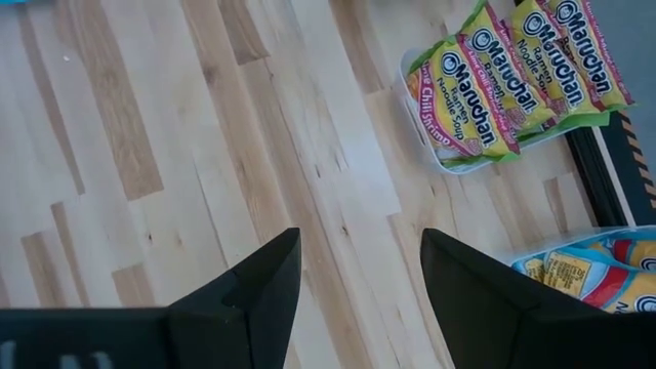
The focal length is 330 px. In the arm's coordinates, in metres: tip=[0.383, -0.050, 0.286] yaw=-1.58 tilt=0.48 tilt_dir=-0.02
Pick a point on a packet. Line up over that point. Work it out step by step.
Packet: pixel (584, 44)
Where the gripper would land: (340, 231)
Gap right in the image ~ 0.228 m
Gap up in the image ~ 0.176 m
Image right, in the arm's axes = (cos(yaw), sin(yaw)) = (cos(-1.58), sin(-1.58)) = (-0.009, -1.000)
Image up, in the arm's axes = (-sin(yaw), cos(yaw)) = (1.000, -0.009)
Move = gap right * image right + gap up * image up = 0.228 * (-0.009, -1.000) + 0.176 * (1.000, -0.009) = (0.174, -0.230) m
Goal = tip + move = (0.383, -0.050) + (0.174, -0.230) = (0.557, -0.280) m
Length of the move = sqrt(0.174**2 + (-0.230)**2) = 0.288 m
Lined up already (within 0.02 m)? 0.288 >= 0.02, so no
